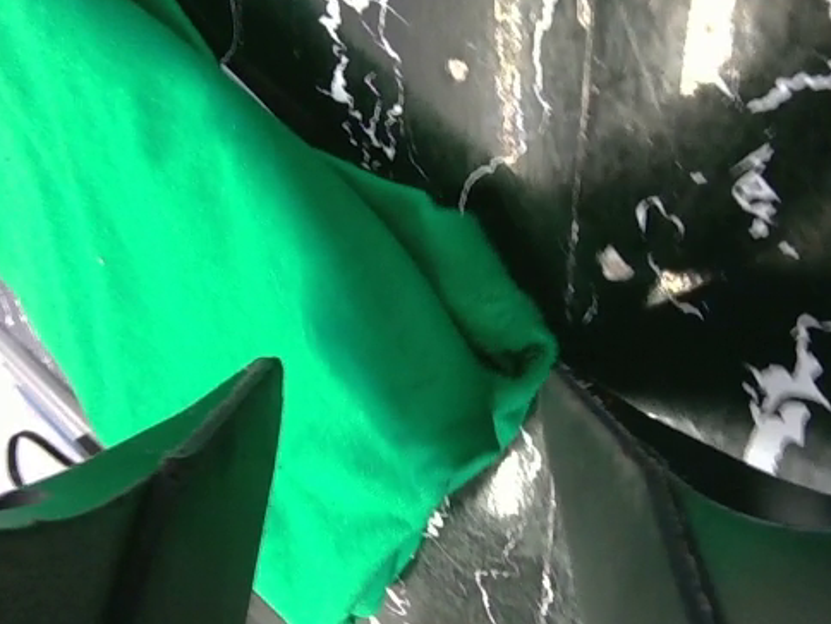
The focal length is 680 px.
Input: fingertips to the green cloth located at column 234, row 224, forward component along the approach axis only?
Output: about 1.4 inches
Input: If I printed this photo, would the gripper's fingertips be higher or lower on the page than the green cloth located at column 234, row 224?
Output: lower
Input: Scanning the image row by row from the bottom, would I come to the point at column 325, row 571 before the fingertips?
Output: yes
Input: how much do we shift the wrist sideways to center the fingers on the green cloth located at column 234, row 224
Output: 1.7 inches left
